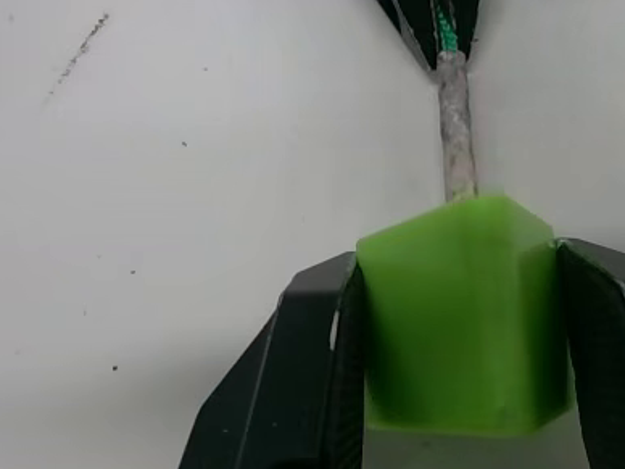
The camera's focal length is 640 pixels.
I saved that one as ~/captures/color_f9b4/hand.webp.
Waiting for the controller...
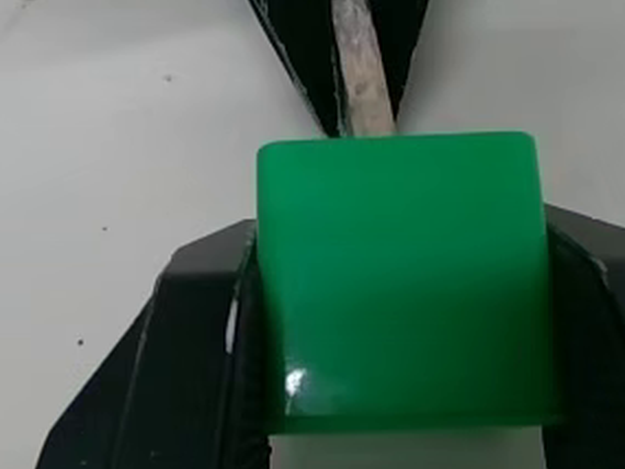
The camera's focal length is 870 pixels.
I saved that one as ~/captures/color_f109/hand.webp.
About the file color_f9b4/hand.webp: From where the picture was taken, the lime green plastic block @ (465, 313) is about 3.1 inches away.
